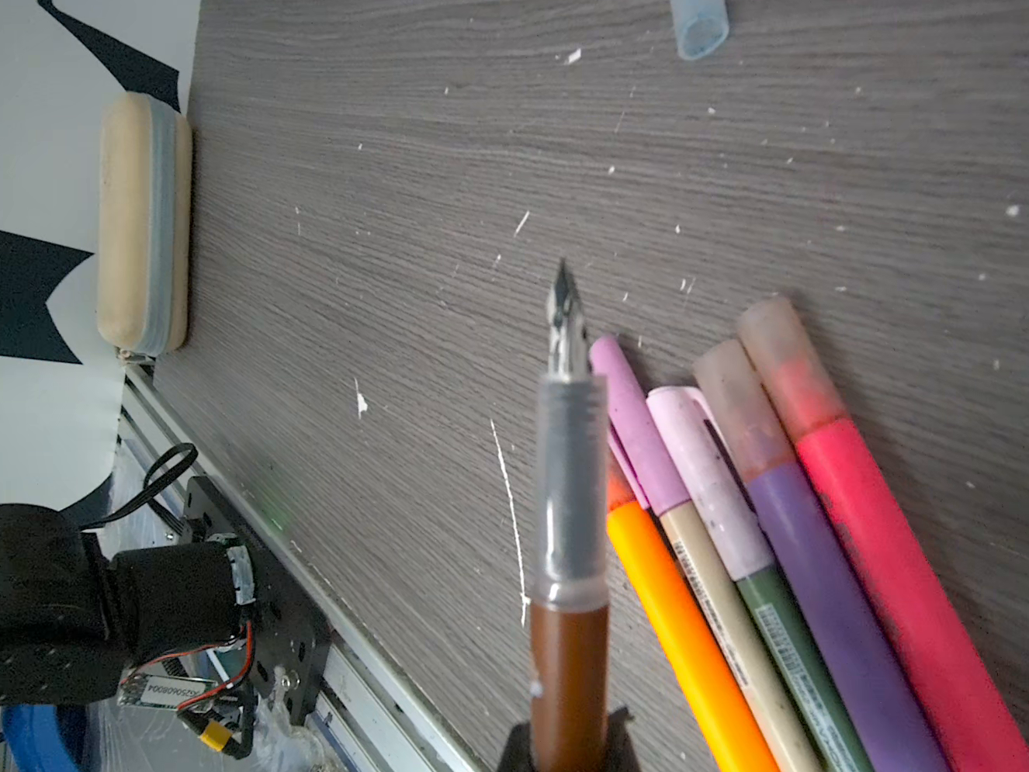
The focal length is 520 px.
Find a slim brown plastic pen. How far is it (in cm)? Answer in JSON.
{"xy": [570, 593], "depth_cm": 6.9}
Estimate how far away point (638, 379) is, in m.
0.18
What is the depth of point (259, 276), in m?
0.35
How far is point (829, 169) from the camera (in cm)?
14.2
